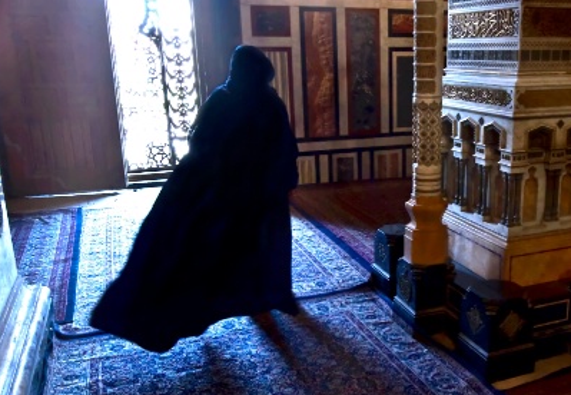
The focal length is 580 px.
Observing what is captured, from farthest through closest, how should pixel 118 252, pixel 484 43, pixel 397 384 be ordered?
pixel 118 252
pixel 484 43
pixel 397 384

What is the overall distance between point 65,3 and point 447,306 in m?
4.91

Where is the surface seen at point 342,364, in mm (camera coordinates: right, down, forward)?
(290, 816, 2842)

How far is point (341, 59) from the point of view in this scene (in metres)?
6.42

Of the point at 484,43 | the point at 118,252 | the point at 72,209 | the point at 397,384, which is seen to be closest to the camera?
the point at 397,384

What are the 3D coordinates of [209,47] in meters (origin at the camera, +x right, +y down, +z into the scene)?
(-0.78, -1.59, 6.30)

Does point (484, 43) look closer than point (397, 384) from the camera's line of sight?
No

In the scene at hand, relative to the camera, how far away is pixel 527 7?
2.78m

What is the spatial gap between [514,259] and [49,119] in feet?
16.4

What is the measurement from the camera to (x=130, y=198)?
6.26 m

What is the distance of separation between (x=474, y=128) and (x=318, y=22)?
347cm

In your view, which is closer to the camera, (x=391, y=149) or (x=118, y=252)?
(x=118, y=252)

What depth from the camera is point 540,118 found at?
2.85 metres

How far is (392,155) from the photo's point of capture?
22.5ft

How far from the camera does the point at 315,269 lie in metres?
4.13

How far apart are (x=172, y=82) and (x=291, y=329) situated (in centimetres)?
404

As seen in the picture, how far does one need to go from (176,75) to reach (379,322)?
4208mm

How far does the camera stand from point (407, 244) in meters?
3.29

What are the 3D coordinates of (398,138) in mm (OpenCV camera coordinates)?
(1372, -714, 6841)

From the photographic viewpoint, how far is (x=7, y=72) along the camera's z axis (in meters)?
6.09

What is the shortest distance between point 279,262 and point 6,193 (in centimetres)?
431

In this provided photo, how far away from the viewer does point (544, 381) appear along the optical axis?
2559mm

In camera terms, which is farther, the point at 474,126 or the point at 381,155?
the point at 381,155
